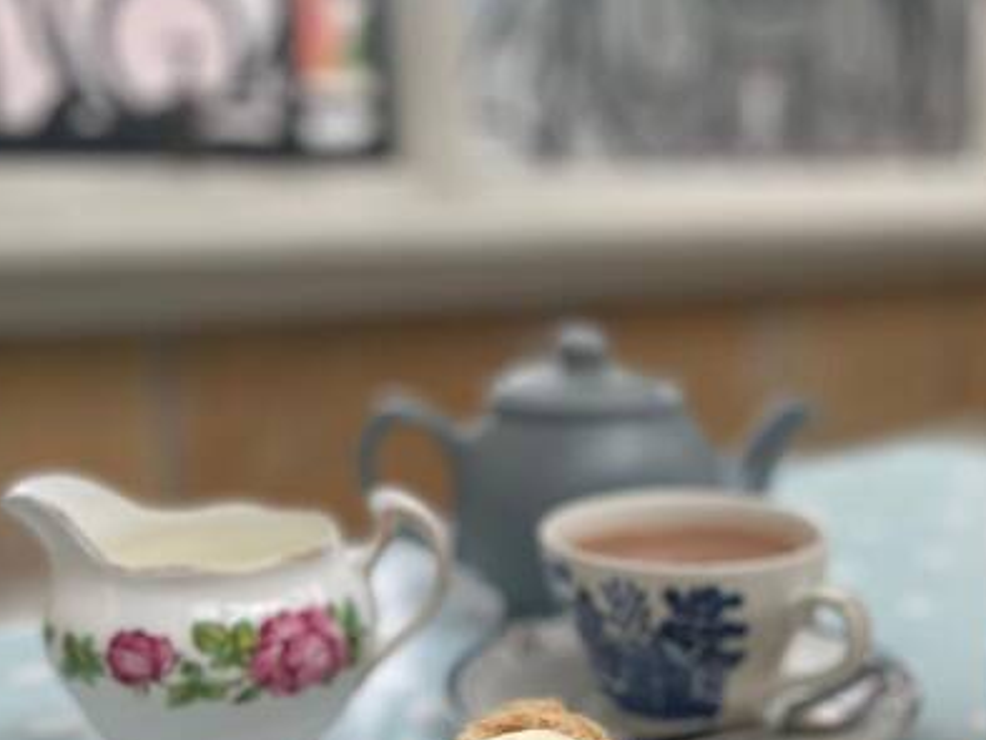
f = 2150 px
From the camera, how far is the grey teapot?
The image puts the grey teapot at a depth of 73 cm.
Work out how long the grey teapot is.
Lengthwise, the grey teapot comes in at around 16 cm.
